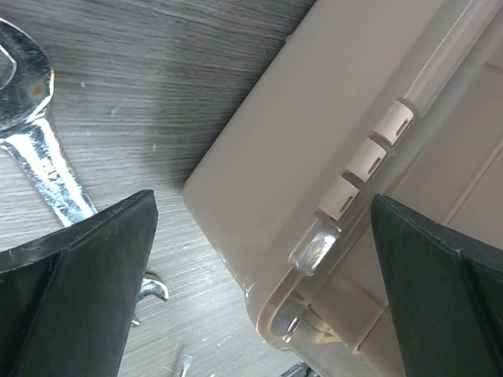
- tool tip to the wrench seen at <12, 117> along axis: 0.027 meters
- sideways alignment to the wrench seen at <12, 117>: left: 0.107 meters
